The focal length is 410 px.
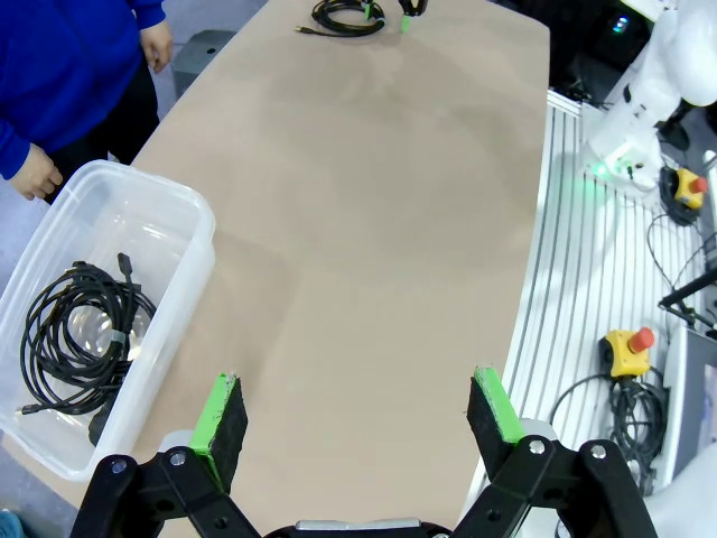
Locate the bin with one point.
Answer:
[185,240]

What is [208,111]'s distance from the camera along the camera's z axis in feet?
1.917

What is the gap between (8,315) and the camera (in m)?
0.344

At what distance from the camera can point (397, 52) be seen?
0.668m

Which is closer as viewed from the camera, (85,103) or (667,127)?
(85,103)

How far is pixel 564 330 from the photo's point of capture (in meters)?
0.660

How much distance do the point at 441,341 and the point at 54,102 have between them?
2.516ft

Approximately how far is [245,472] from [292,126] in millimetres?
481

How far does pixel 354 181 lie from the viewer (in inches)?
21.85

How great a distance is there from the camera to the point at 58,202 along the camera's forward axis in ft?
1.269

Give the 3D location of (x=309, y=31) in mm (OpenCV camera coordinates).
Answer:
(-91, -463, 670)

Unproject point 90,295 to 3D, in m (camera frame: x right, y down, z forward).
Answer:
(-0.323, 0.022, 0.417)

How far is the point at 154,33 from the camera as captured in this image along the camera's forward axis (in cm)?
69.1

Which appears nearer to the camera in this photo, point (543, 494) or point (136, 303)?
point (543, 494)

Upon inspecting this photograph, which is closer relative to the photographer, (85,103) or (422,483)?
(422,483)

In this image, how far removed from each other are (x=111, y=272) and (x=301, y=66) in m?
0.455

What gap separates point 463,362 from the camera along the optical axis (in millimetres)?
477

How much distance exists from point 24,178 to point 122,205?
0.326 m
